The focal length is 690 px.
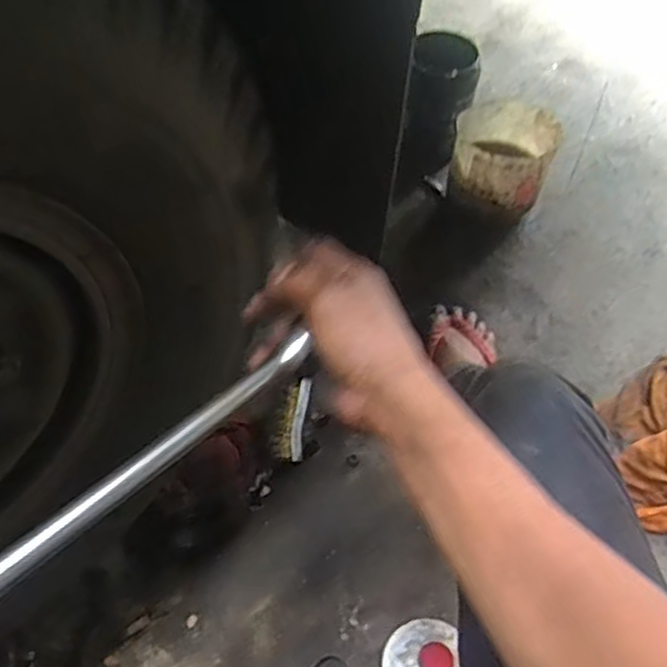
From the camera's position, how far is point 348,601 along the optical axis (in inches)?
32.06

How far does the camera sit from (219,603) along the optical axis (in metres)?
0.808

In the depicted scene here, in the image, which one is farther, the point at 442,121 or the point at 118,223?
the point at 442,121

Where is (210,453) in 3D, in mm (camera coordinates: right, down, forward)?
(-158, 155, 876)

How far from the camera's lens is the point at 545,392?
19.21 inches

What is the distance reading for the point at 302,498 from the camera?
878 millimetres

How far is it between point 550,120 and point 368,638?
815 millimetres

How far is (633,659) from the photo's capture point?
0.330m

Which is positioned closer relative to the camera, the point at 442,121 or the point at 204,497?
the point at 204,497

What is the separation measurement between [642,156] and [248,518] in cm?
94.2

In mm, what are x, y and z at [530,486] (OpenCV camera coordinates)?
(108, 84, 376)

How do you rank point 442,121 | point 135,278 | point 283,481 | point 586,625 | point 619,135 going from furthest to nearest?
point 619,135 → point 442,121 → point 283,481 → point 135,278 → point 586,625

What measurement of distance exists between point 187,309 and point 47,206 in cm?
16.8

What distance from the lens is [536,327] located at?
105.0 cm

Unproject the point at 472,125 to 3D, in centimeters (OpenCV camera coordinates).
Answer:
(22.7, -33.8, 114.4)

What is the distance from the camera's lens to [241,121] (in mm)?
554

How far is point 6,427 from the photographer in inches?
24.19

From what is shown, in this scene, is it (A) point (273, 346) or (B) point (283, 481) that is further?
(B) point (283, 481)

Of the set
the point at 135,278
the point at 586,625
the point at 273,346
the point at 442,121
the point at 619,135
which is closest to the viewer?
the point at 586,625

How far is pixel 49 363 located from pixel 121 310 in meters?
0.081

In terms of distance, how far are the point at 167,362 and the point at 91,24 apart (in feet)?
1.070

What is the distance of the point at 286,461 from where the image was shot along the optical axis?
89.6 cm

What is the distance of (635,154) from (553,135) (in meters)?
0.245
